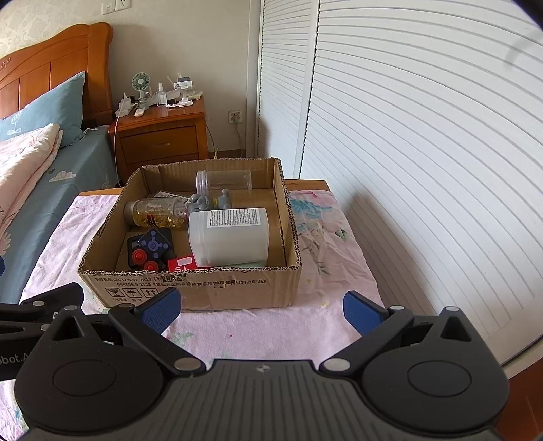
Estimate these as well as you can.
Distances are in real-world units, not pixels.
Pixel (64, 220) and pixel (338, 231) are twenty-one inches apart.
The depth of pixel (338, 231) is sixteen inches.
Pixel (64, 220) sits sixteen inches from the camera.
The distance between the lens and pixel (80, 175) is twenty-nine inches.
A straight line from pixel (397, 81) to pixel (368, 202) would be eleven inches long.
